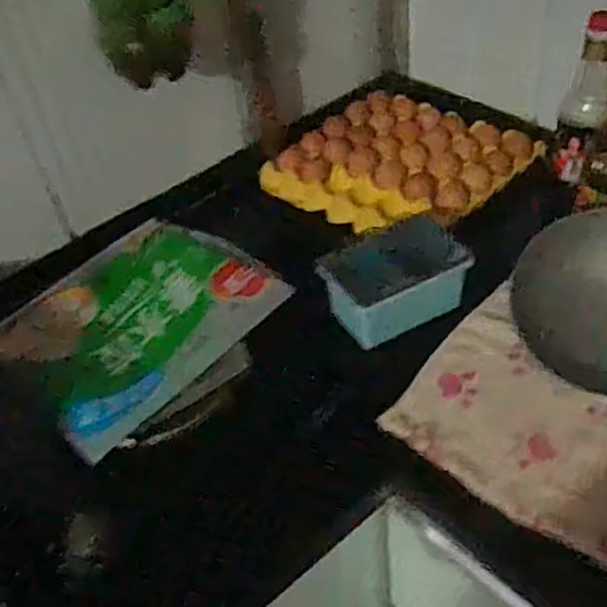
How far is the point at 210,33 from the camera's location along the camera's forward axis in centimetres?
98.1

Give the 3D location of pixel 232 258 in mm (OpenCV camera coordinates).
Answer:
(-79, -50, 797)

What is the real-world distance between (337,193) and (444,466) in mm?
445

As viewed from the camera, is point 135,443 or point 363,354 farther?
point 363,354

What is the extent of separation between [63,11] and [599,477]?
0.807m

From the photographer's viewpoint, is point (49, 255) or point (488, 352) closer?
point (488, 352)

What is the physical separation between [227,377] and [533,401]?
1.026 ft

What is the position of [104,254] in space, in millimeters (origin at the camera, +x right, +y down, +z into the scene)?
(-229, -56, 810)

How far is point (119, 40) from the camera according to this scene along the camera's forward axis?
0.770m

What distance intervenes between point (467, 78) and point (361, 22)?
0.185m

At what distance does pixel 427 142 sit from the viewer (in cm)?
103.1

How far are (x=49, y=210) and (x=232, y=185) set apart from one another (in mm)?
262

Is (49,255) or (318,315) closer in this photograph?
(318,315)

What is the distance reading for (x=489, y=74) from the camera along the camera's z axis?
105.6 centimetres

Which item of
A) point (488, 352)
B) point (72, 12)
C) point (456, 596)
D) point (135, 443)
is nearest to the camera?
point (135, 443)

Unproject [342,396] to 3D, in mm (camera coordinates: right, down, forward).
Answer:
(43, 104, 801)

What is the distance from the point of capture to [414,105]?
1123mm

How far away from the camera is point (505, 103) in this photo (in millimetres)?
1057

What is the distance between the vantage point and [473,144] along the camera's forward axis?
100.5 cm

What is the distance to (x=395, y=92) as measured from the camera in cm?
115.0

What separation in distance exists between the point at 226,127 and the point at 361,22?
27.6 cm

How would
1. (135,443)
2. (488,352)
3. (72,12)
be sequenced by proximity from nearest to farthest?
(135,443) → (488,352) → (72,12)

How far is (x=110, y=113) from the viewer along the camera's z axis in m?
1.002
